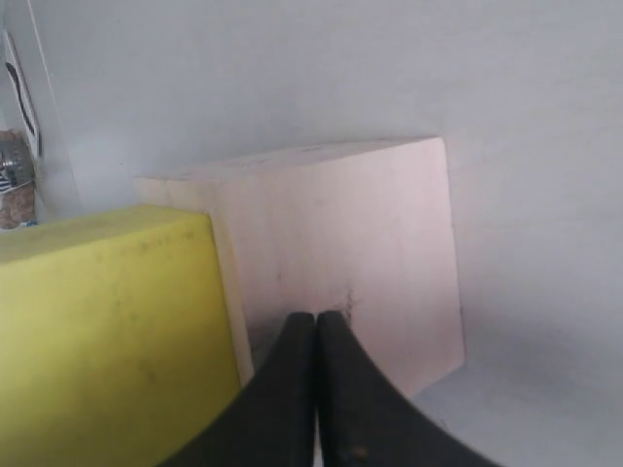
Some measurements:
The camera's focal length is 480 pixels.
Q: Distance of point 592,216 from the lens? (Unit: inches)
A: 4.8 inches
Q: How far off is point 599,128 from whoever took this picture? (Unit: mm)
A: 115 millimetres
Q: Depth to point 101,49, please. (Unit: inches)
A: 18.7 inches
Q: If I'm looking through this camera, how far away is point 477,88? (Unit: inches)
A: 5.5 inches
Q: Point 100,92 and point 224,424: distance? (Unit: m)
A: 0.523 metres
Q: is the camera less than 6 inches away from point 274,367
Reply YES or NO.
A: YES
